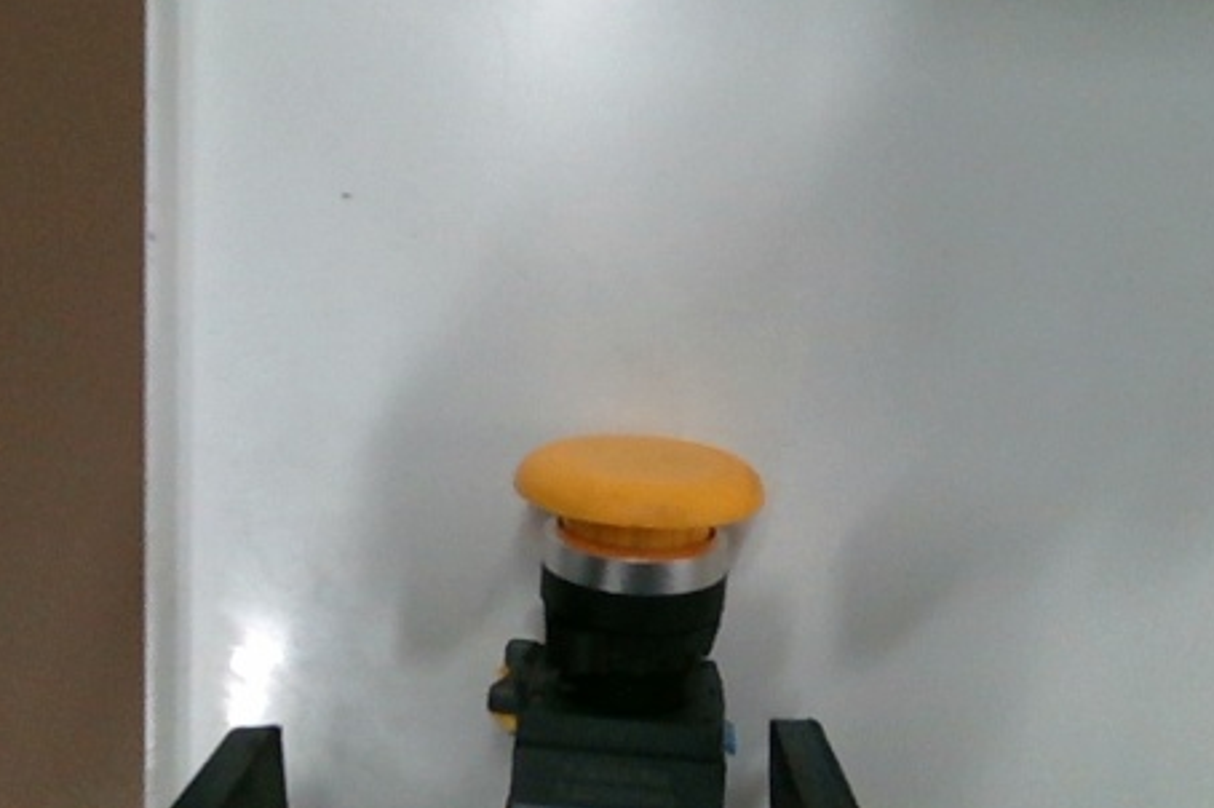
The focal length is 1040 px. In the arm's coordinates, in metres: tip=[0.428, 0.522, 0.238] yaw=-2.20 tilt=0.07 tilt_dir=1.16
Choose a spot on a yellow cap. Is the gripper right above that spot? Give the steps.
Yellow cap: pixel (627, 496)
Where the gripper would land: (527, 753)
Error right in the image ≈ 0.016 m
Error up in the image ≈ 0.040 m
Image right, in the arm's axes = (cos(yaw), sin(yaw)) = (cos(-2.20), sin(-2.20)) = (-0.589, -0.808)
Image up, in the arm's axes = (-sin(yaw), cos(yaw)) = (0.808, -0.589)
Move = error right · image right + error up · image up = 0.016 · (-0.589, -0.808) + 0.040 · (0.808, -0.589) = (0.023, -0.036) m
Goal = tip + move = (0.428, 0.522) + (0.023, -0.036) = (0.451, 0.486) m
Distance to move = √(0.023² + (-0.036)²) = 0.043 m
Lined up (within 0.02 m)? 0.043 ≥ 0.02, so no
